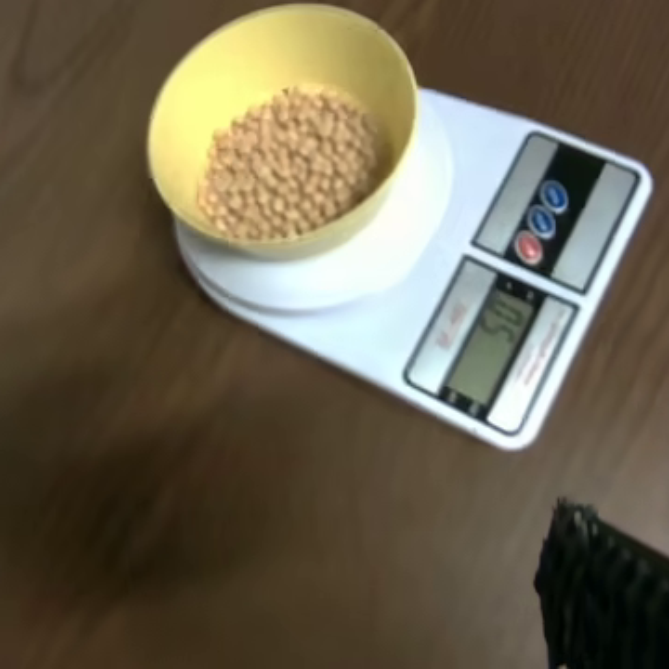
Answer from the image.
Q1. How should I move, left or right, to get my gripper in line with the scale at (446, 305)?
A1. Looks like right.

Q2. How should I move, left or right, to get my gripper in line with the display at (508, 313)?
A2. Looks like right.

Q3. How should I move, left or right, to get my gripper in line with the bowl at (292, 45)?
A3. Looks like right.

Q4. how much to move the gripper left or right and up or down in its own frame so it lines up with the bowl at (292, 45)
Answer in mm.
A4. To center the bowl at (292, 45) on the tool axis, the gripper moves 15 mm right and 70 mm up.

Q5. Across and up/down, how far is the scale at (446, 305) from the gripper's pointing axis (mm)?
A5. The gripper should go 87 mm right and 40 mm down.

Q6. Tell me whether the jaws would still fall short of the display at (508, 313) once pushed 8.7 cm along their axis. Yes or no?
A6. Yes

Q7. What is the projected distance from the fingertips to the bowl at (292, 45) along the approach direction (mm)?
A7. Approx. 248 mm.

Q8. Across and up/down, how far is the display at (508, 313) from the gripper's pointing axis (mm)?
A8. Move 114 mm right and 41 mm down.

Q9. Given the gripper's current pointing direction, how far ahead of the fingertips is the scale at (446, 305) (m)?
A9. 0.190 m.

